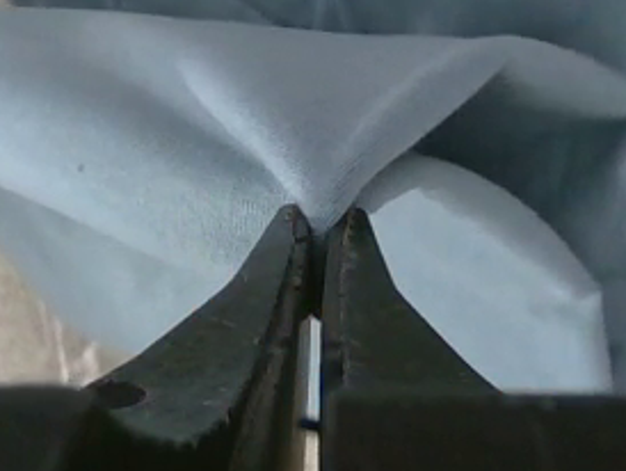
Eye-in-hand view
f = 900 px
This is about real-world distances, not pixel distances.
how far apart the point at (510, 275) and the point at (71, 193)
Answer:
about 4 in
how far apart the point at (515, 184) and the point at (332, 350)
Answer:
about 7 in
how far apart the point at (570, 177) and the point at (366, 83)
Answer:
about 3 in
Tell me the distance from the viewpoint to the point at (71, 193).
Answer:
about 8 in
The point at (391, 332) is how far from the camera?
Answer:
about 4 in
